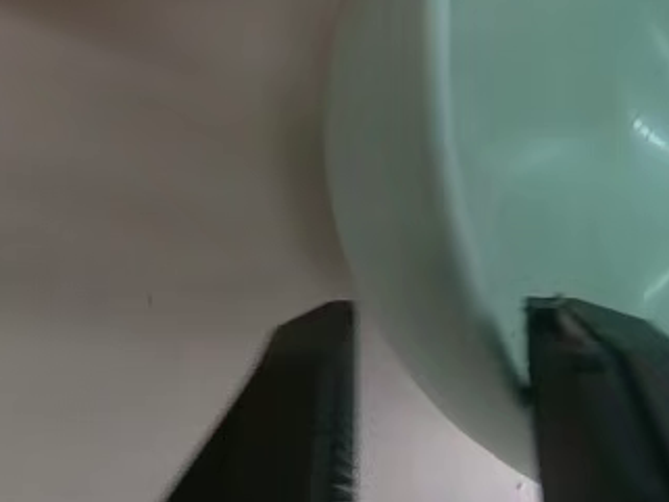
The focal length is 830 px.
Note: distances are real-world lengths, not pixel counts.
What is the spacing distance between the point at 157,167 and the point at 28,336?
3.2 centimetres

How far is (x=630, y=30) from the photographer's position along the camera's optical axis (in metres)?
0.170

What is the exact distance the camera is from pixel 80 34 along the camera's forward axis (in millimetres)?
120

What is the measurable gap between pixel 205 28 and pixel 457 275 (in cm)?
6.7

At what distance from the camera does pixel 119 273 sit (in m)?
0.122

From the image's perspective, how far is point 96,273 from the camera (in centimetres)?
12.0

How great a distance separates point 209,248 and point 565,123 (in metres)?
0.084

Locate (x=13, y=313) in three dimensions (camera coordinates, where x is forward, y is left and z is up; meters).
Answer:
(0.112, 0.043, -0.008)

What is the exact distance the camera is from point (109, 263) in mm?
121

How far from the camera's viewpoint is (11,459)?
0.111 meters

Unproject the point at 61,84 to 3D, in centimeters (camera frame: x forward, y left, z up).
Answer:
(11.8, 3.9, 2.4)

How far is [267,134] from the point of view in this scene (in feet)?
0.468

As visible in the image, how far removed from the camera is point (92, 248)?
0.120 m

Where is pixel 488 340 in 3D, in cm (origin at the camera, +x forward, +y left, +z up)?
(9.4, -1.8, -1.0)

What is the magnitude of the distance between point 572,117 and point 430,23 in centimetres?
9.6

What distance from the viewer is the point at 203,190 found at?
133 mm

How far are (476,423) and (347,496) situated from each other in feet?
0.129
